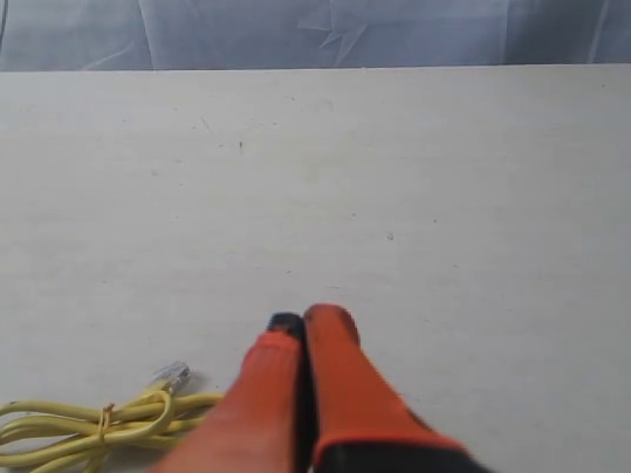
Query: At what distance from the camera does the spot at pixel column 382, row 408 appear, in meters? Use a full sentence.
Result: Measured from the camera, the spot at pixel column 382, row 408 is 0.082 m away.
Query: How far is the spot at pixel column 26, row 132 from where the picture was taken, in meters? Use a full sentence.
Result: The spot at pixel column 26, row 132 sits 0.526 m from the camera.
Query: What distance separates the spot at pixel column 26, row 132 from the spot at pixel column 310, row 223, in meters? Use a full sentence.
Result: Between the spot at pixel column 26, row 132 and the spot at pixel column 310, row 223, the distance is 0.293 m.
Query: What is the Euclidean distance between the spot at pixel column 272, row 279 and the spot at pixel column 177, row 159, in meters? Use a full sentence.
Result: The vector from the spot at pixel column 272, row 279 to the spot at pixel column 177, row 159 has a length of 0.177 m.
